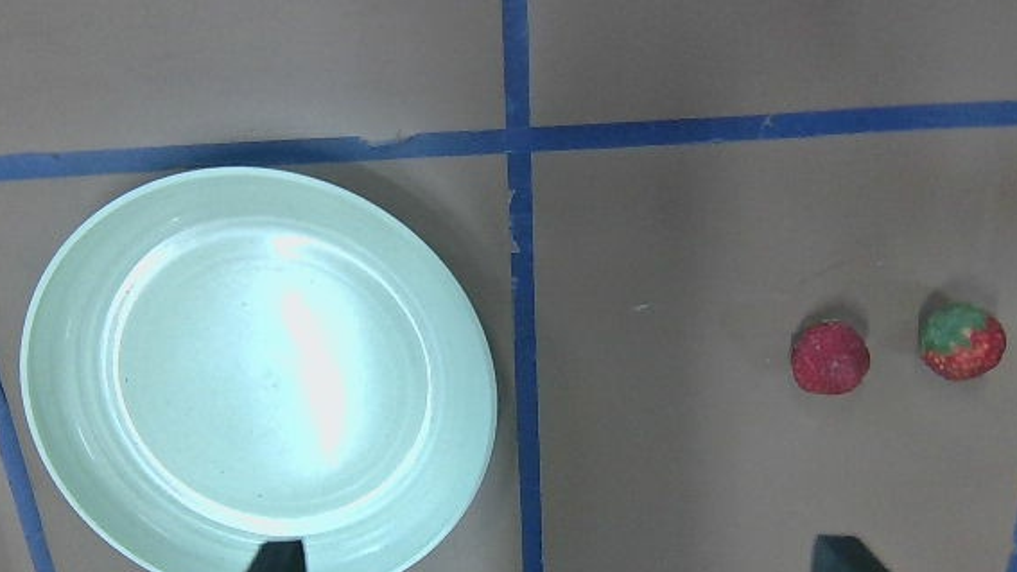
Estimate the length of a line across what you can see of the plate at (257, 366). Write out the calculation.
Real size ≈ 19.4 cm
Opposite edges: (20, 374), (493, 392)
Apparent size = √((493 - 20)² + (392 - 374)²) = 473 px
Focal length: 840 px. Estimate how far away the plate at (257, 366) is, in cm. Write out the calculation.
Distance from the camera = focal length × real size / apparent size = 840 × 19.4 / 473 = 34.5 cm
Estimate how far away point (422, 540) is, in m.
0.377
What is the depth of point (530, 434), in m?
0.382
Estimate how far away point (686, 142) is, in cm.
33.7
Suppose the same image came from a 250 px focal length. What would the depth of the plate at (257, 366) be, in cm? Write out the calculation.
Distance from the camera = focal length × real size / apparent size = 250 × 19.4 / 473 = 10.3 cm
